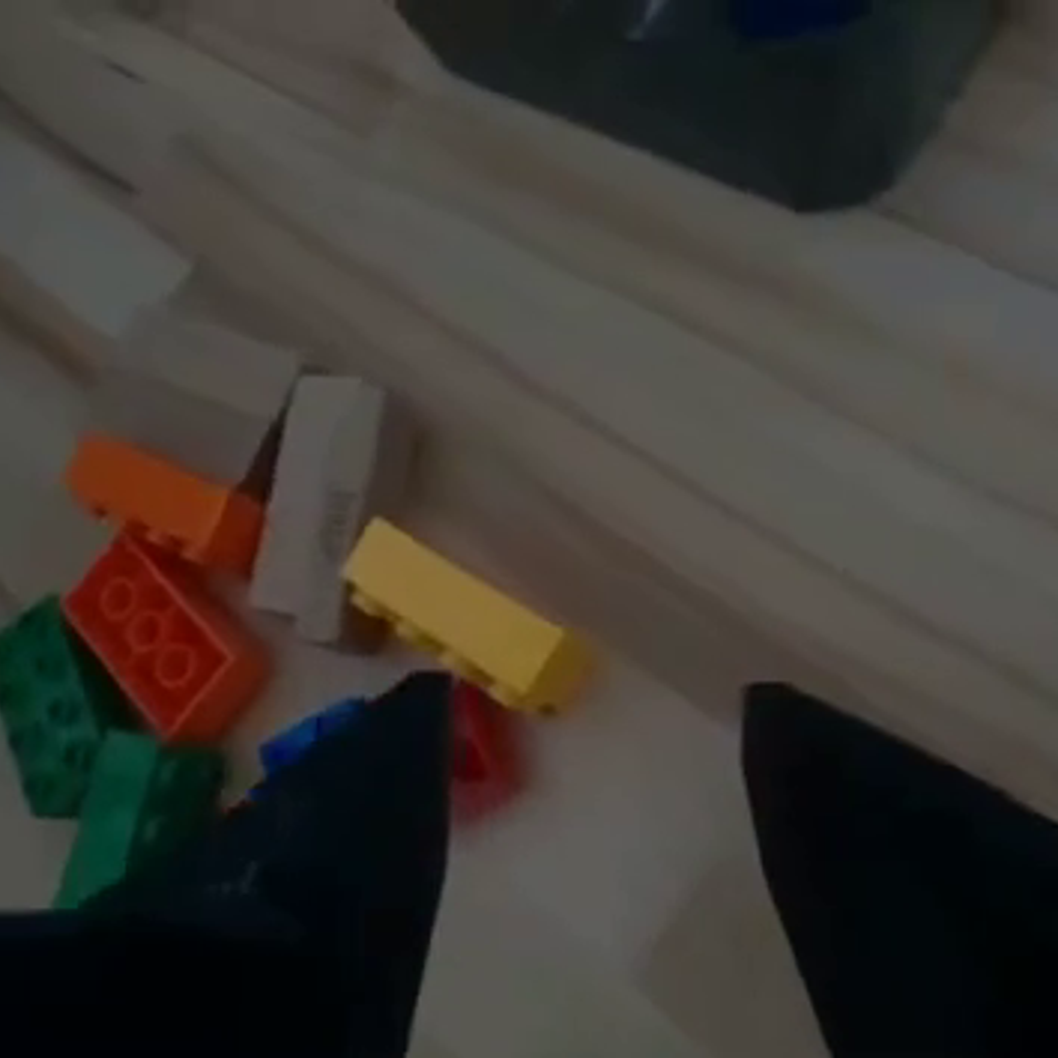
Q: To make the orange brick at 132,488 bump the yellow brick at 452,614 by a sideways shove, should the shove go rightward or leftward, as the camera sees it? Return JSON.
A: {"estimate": "rightward"}
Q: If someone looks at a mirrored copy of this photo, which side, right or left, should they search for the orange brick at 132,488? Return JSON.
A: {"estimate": "right"}
